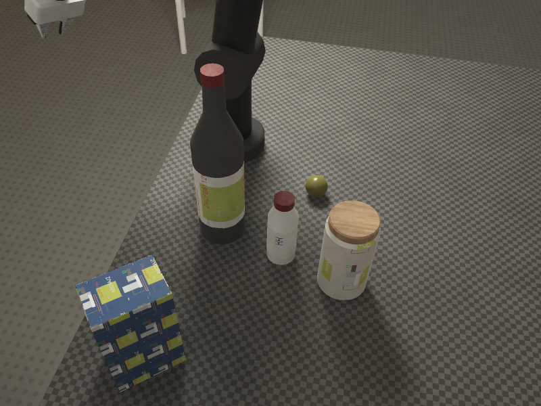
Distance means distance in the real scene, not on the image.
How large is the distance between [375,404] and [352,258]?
0.617ft

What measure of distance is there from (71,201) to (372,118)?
3.870 feet

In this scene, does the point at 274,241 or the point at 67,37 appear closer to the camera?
the point at 274,241

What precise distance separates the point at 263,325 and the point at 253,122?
0.431m

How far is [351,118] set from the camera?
1.066m

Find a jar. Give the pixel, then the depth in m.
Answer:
[348, 249], 0.661 m

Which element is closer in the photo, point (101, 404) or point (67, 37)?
point (101, 404)

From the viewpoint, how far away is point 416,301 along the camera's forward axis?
75.6 centimetres

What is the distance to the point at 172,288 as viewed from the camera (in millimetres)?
761

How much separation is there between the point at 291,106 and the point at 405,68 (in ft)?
1.065

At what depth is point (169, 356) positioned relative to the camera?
65.3 cm

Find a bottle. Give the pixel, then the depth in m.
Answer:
(282, 229), 0.733 m

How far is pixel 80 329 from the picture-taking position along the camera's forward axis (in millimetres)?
710

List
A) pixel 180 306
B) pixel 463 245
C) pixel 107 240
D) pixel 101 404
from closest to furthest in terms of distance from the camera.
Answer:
pixel 101 404
pixel 180 306
pixel 463 245
pixel 107 240

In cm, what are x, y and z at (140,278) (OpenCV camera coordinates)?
(-14.9, 8.7, 57.7)

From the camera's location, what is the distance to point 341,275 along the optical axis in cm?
70.5

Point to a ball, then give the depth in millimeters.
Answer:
(316, 186), 872 millimeters

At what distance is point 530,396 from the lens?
25.96 inches

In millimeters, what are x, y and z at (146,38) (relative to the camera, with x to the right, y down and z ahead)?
(-637, -842, 2578)

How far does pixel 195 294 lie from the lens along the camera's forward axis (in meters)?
0.754
